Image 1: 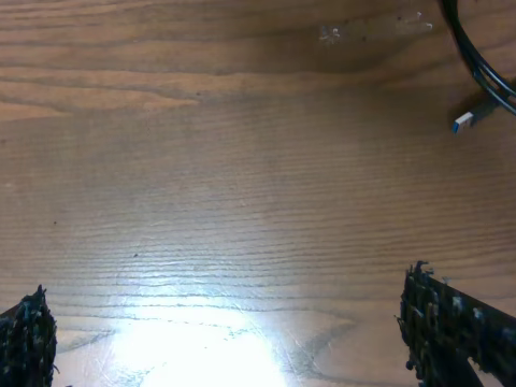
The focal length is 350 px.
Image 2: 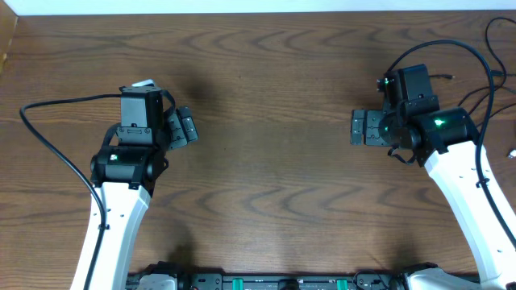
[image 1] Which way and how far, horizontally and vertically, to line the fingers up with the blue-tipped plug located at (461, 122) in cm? 17.8 cm right and 1.2 cm up, then it's aligned.
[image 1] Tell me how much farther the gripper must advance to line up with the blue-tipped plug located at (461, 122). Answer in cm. It's 17.9 cm.
